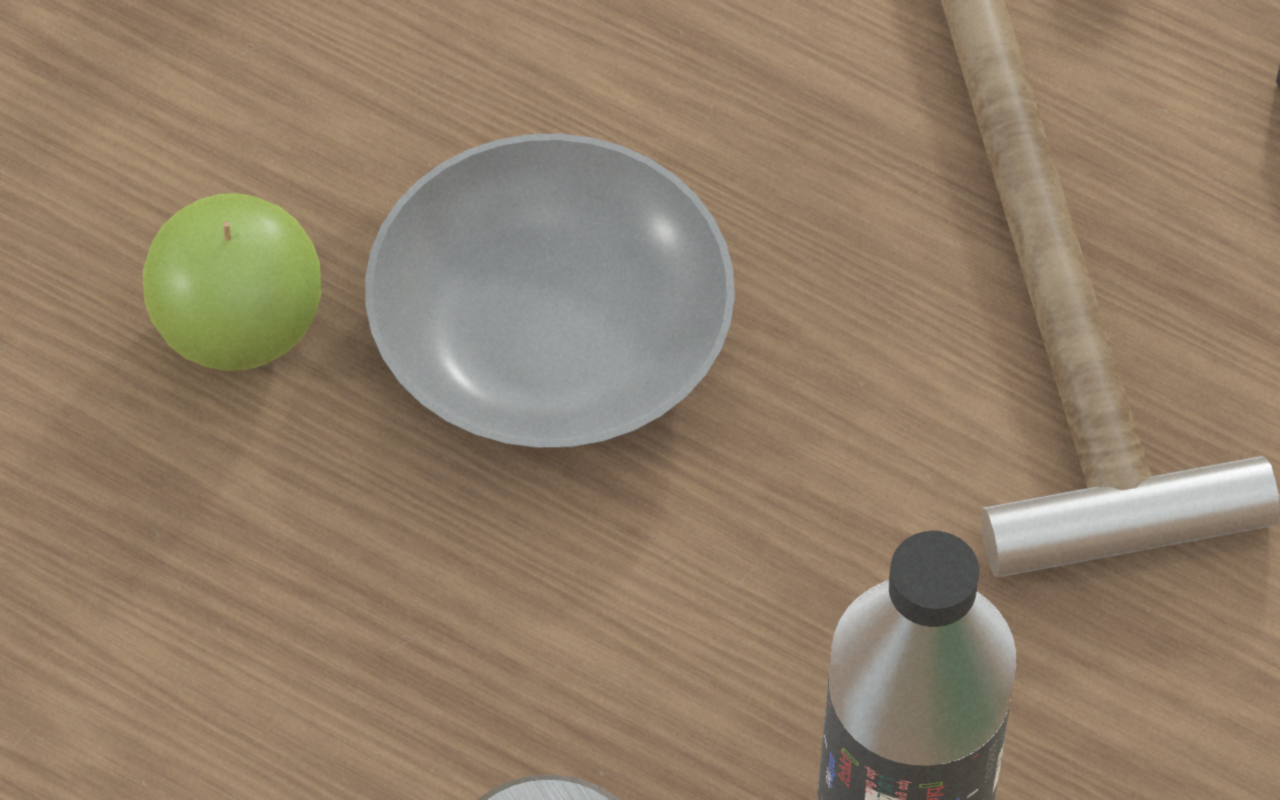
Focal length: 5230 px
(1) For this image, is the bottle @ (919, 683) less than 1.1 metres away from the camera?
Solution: no
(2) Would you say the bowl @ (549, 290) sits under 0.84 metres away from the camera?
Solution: no
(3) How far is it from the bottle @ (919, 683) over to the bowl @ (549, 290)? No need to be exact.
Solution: roughly 0.3 metres
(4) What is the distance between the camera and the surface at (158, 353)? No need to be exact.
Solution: roughly 2.0 metres
